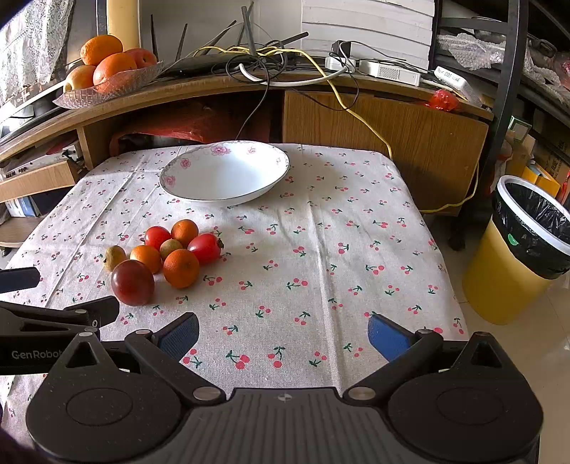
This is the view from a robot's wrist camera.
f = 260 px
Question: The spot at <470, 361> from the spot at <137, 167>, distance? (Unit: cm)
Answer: roughly 52.4 cm

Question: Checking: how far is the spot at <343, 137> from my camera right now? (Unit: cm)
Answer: Approximately 44.1 cm.

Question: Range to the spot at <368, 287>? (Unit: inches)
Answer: About 9.3 in.

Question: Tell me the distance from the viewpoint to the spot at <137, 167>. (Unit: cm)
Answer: Looks like 41.9 cm.

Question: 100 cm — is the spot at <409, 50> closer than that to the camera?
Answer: yes

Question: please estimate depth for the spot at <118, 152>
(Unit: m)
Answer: I'd estimate 0.463 m.

